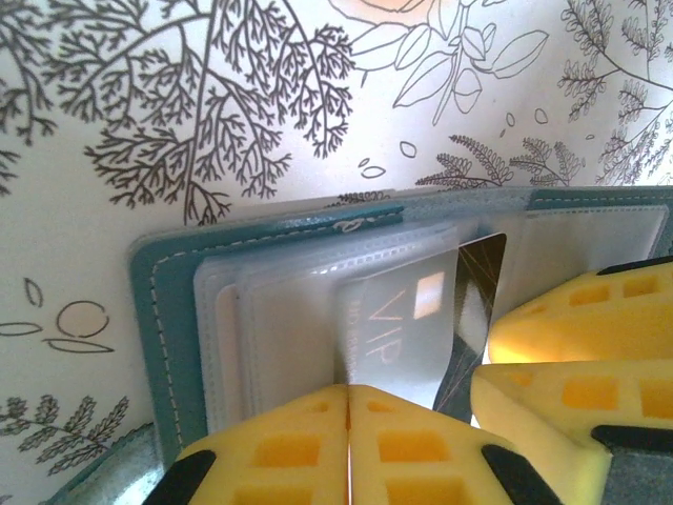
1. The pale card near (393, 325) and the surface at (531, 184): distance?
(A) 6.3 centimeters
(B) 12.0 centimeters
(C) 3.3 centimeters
A
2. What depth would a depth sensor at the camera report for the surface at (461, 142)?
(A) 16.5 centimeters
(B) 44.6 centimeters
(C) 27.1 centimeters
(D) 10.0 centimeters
D
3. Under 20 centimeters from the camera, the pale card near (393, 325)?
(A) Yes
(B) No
A
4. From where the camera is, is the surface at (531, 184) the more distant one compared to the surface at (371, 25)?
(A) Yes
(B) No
A
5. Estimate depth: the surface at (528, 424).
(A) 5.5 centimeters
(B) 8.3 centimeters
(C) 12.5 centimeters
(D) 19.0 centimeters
B
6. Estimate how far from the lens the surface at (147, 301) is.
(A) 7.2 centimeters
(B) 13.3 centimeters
A
